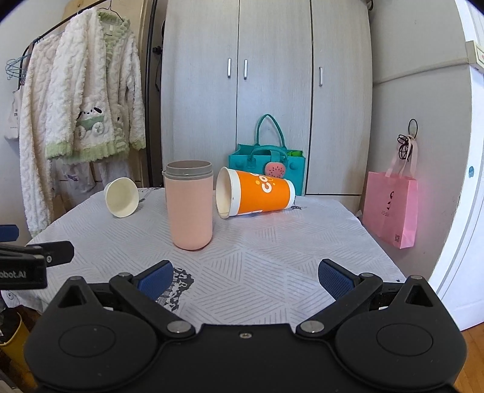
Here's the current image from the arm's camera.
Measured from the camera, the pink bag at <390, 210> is 29.8 in away.
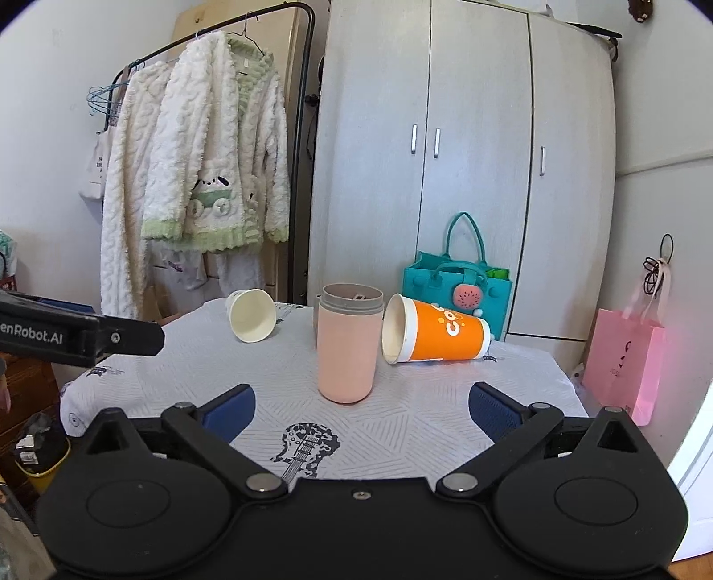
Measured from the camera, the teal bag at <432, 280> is 33.5 in away.
